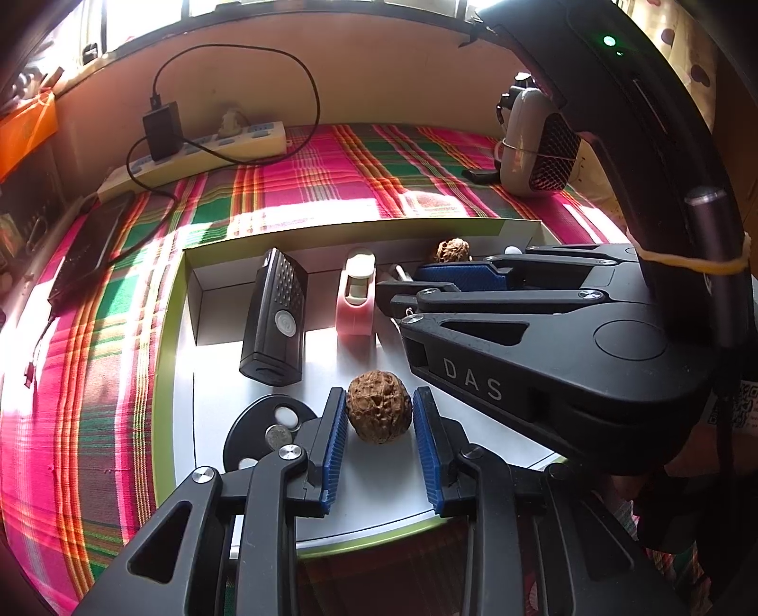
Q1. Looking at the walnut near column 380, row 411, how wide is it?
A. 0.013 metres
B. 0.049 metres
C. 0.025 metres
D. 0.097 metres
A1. C.

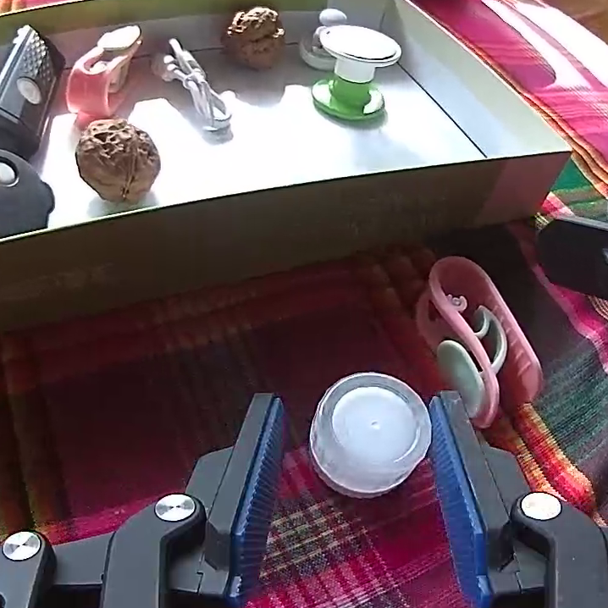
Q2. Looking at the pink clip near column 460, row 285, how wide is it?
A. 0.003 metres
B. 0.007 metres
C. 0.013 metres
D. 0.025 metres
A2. D.

